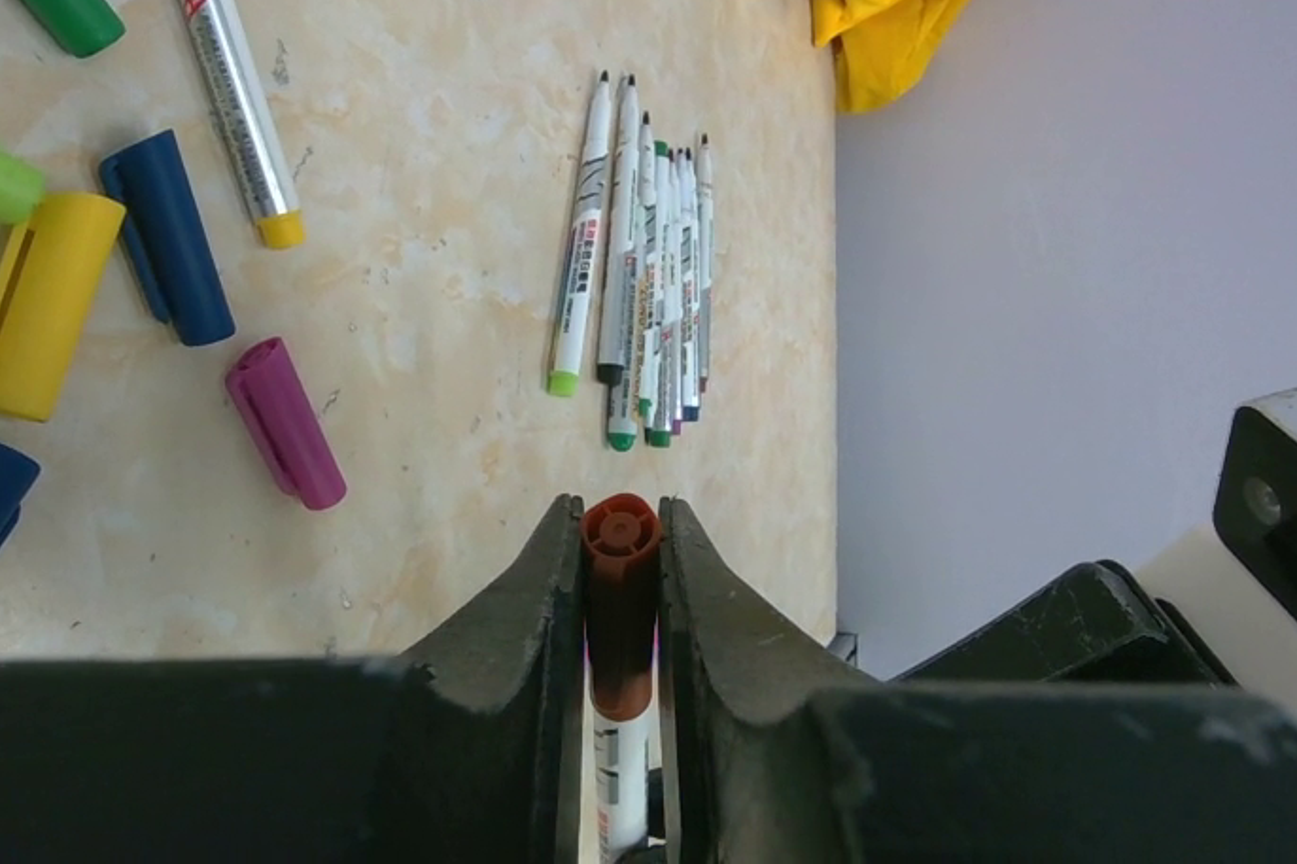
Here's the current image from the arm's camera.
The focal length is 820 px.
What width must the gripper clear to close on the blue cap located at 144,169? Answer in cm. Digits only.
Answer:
1.5
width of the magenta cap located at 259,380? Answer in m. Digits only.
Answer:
0.014
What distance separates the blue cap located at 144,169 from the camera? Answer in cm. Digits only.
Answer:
15.5
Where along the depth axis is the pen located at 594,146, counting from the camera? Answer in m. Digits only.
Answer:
0.319
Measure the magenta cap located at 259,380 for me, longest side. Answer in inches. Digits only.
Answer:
1.6
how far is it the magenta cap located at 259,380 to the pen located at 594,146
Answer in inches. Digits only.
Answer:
7.2
